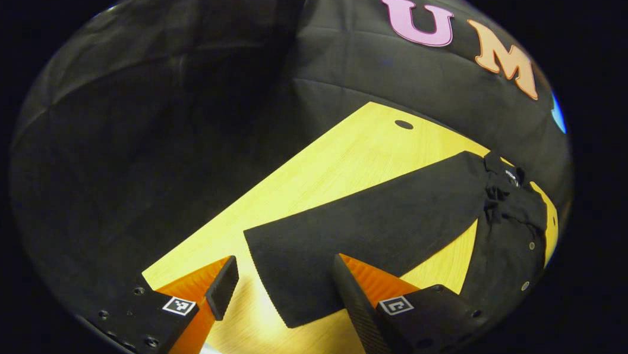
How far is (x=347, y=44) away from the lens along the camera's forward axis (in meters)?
0.592

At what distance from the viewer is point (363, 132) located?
35.8cm

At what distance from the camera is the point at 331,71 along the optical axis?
69.1cm

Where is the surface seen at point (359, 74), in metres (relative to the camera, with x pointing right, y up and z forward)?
(0.201, 0.473, 0.655)

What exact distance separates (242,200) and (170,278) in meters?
0.130

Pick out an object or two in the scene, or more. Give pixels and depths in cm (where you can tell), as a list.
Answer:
- garment (507, 229)
- black sleeve (360, 242): 17.1 cm
- table (324, 170): 25.6 cm

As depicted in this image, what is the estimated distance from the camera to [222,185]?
58.0 centimetres

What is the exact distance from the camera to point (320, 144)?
1.016ft

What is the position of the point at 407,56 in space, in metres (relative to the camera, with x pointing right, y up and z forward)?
(0.386, 0.518, 0.513)

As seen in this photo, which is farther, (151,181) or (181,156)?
(181,156)

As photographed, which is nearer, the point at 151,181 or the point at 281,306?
the point at 281,306

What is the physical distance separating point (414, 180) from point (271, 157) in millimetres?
710

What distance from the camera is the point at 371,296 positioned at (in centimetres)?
7.9

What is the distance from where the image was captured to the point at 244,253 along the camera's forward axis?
0.151m

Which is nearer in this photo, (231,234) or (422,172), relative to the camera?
(231,234)

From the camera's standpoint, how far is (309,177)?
0.795 ft

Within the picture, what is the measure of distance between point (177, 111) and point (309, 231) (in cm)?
41.9

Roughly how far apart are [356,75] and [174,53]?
2.160ft
